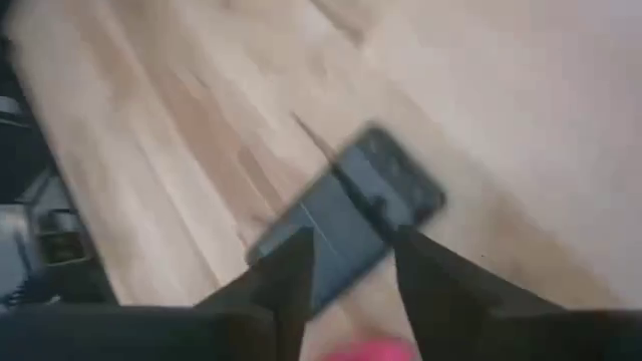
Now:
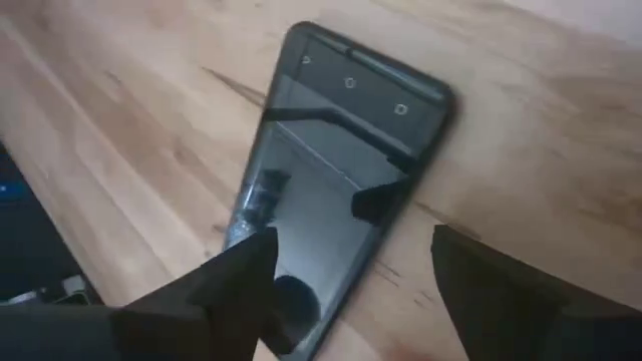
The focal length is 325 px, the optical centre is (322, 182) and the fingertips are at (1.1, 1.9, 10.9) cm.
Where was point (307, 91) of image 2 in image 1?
[371, 168]
